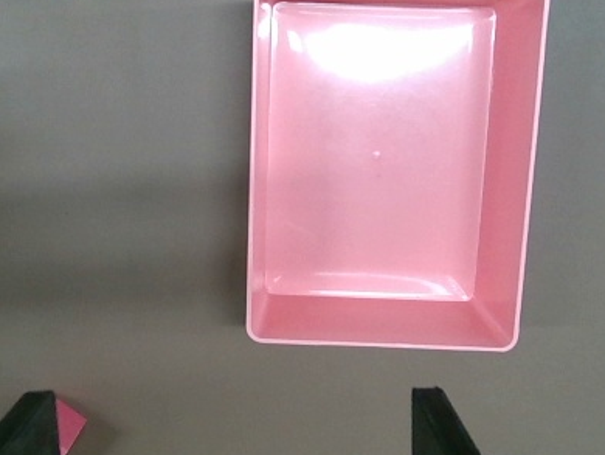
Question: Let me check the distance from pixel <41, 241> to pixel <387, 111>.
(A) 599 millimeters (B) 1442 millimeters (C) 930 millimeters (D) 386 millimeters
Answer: (D) 386 millimeters

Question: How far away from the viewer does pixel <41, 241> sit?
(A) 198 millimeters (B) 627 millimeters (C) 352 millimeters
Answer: (B) 627 millimeters

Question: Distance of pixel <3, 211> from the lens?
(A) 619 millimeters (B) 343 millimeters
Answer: (A) 619 millimeters

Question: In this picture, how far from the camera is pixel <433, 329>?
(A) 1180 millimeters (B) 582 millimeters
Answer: (B) 582 millimeters

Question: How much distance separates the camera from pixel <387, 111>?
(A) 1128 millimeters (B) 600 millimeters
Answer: (B) 600 millimeters

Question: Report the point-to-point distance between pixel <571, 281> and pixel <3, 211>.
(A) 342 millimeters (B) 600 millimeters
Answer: (B) 600 millimeters

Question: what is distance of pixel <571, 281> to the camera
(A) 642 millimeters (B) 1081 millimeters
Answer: (A) 642 millimeters

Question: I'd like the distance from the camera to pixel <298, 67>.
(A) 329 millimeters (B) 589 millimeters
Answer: (B) 589 millimeters

